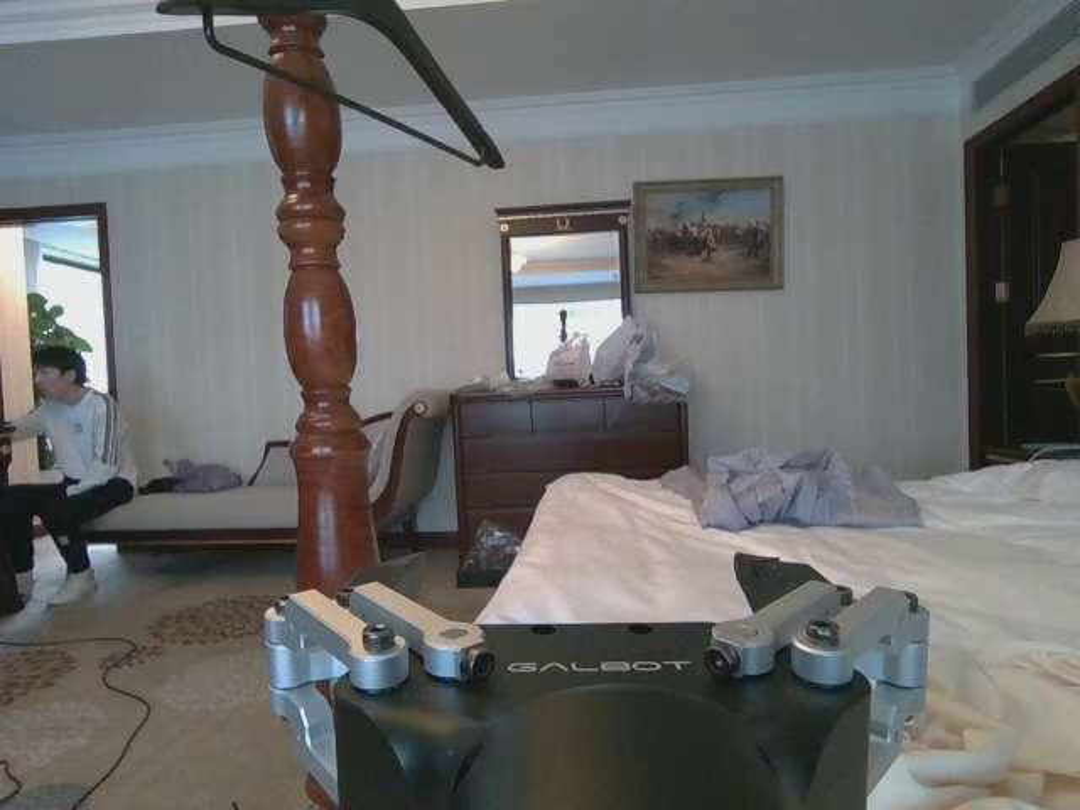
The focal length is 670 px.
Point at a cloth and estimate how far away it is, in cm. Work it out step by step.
Location: (88, 431)
Opposite edges: (63, 402), (82, 490)
Apparent span = √((82 - 63)² + (490 - 402)²) = 90 px
Physical span ≈ 42.8 cm
Distance from the camera = focal length × physical span / apparent span = 670 × 42.8 / 90 = 318.6 cm
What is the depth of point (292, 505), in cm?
319.1
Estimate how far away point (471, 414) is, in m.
3.316
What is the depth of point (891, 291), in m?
3.618
